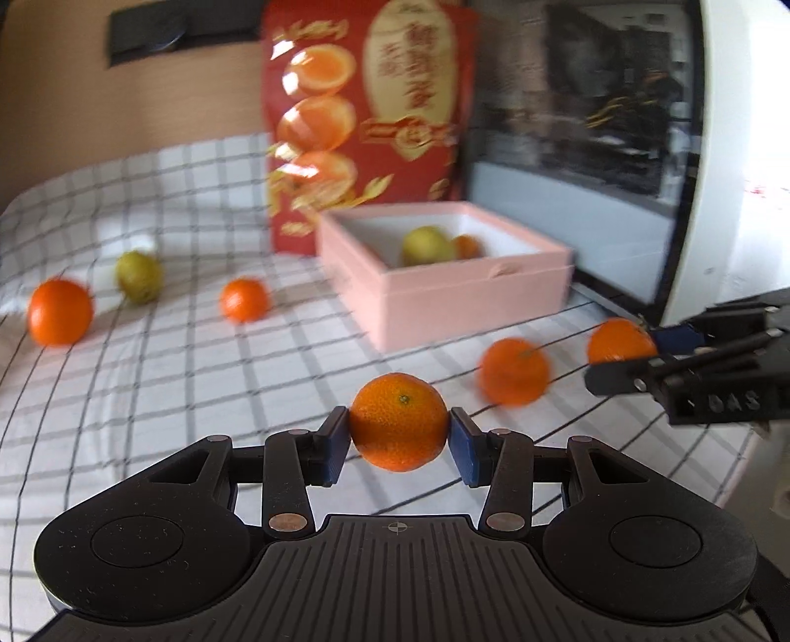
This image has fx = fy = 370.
Prompt: If the arm on the image's left takes whichever of the two is further left, which does it take, the orange fruit near 399,418 or the green fruit near 138,272?
Response: the green fruit

Prompt: If someone looked at this image through the back of the sheet, on which side of the orange fruit near 399,418 would they see the green fruit near 138,272, left or right?
Response: right

Prompt: After turning the picture upside down, would the green fruit near 138,272 end up nearer the top edge than the orange fruit near 399,418?
Response: no

Prompt: Once the photo is flipped top to bottom, which side of the frame holds the mandarin near 618,340, left or right?
Response: right

